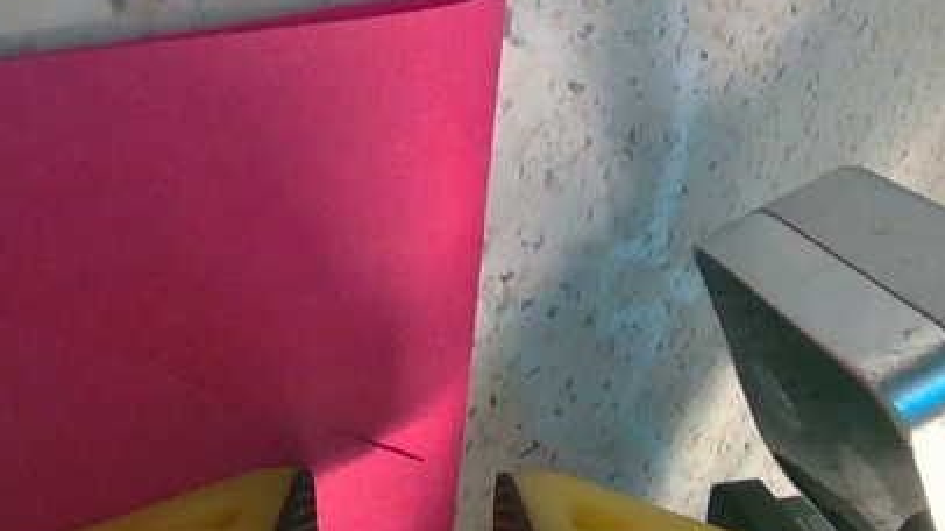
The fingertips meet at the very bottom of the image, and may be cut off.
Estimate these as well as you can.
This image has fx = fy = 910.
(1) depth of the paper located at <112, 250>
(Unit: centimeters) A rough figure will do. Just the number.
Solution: 7
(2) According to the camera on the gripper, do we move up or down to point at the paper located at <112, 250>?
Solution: up
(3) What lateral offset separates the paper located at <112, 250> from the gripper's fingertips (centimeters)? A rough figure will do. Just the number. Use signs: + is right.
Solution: -2
